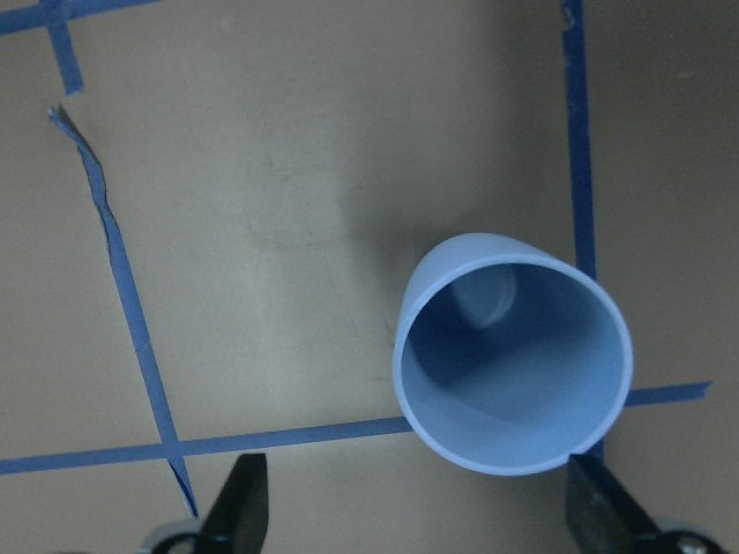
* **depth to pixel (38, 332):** 0.297 m.
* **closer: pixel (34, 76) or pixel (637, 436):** Pixel (34, 76).
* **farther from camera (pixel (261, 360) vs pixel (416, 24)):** Pixel (261, 360).
